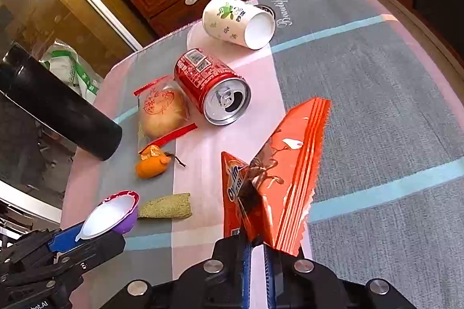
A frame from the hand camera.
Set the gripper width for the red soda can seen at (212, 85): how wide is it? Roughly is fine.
Roughly 50 millimeters.

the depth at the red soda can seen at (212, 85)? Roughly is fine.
219 millimeters or so.

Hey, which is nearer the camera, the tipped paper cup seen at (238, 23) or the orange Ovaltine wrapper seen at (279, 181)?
The orange Ovaltine wrapper, by the look of it.

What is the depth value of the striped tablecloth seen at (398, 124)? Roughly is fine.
187 millimeters, roughly.

